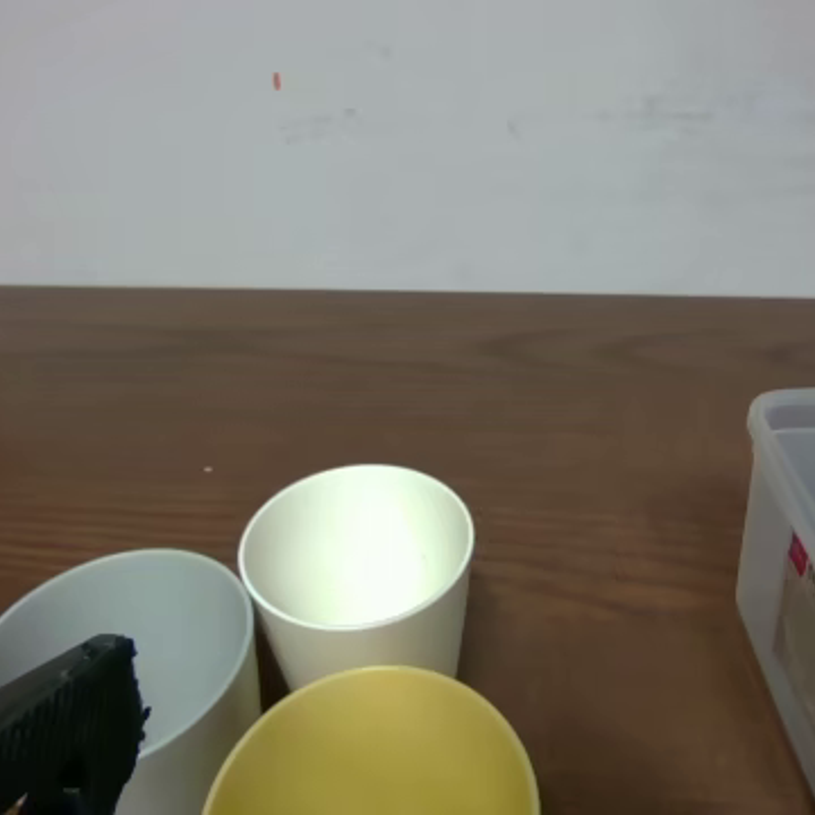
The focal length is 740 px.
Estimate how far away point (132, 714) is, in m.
0.093
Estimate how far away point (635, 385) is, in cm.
48.3
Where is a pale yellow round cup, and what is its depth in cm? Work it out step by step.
Pixel: (383, 743)
Opposite edges: (243, 740), (517, 740)
Apparent size = 517 - 243 = 274 px
Actual size ≈ 6.9 cm
Distance = focal length × actual size / apparent size = 740 × 6.9 / 274 = 18.6 cm
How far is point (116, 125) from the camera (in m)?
0.565
